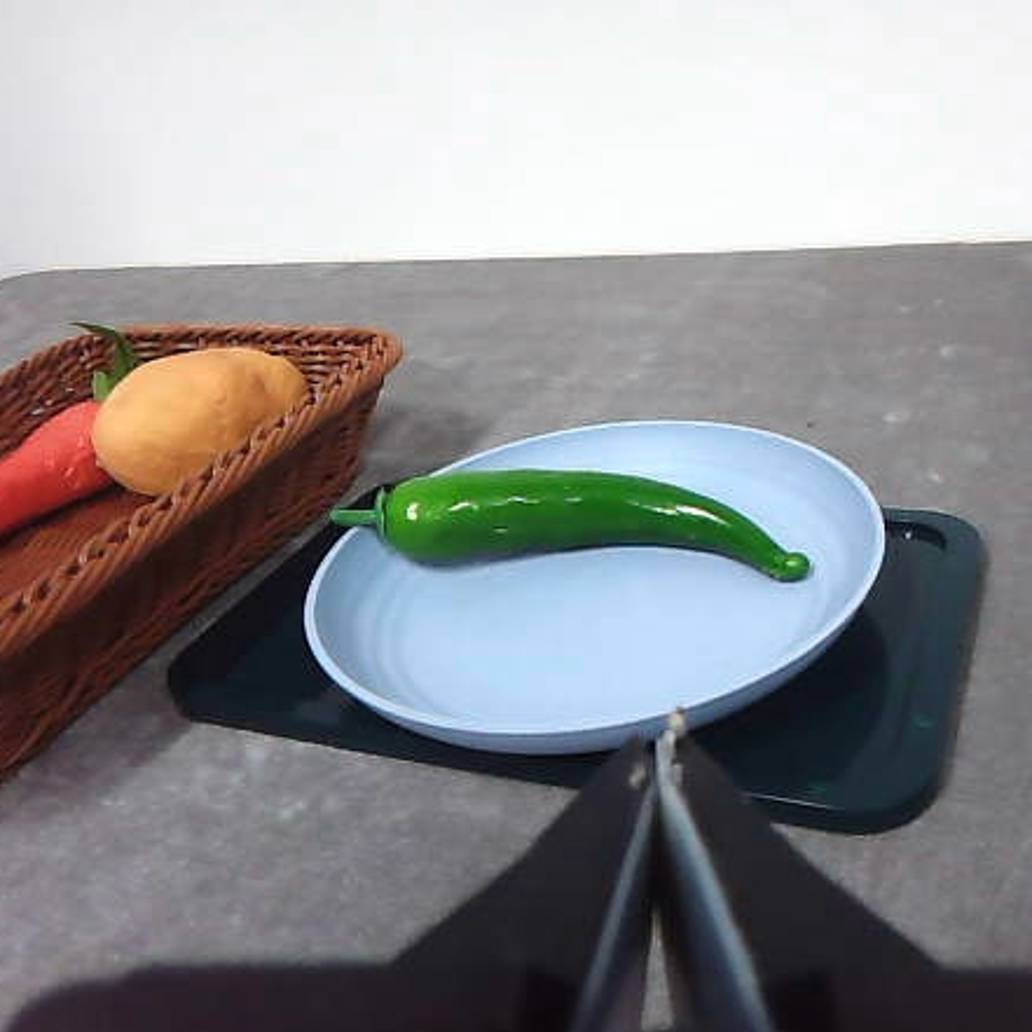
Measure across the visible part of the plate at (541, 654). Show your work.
Actual size ≈ 19.0 cm
Edge pixels: (311, 648), (883, 526)
Size in the image = √((883 − 311)² + (648 − 526)²) = 585 px
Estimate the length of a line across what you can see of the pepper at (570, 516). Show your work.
Actual size ≈ 3.0 cm
Edge pixels: (569, 549), (573, 472)
Size in the image = √((573 − 569)² + (549 − 472)²) = 77 px
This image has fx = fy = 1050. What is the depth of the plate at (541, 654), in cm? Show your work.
Distance = focal length × actual size / size in the image = 1050 × 19.0 / 585 = 34.1 cm
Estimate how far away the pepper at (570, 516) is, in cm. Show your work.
Distance = focal length × actual size / size in the image = 1050 × 3.0 / 77 = 40.9 cm
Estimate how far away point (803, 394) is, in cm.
53.0
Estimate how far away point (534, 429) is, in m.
0.53
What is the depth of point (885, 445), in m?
0.47
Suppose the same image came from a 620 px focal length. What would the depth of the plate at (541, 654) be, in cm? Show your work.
Distance = focal length × actual size / size in the image = 620 × 19.0 / 585 = 20.1 cm
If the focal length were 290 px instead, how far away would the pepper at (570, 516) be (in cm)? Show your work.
Distance = focal length × actual size / size in the image = 290 × 3.0 / 77 = 11.3 cm
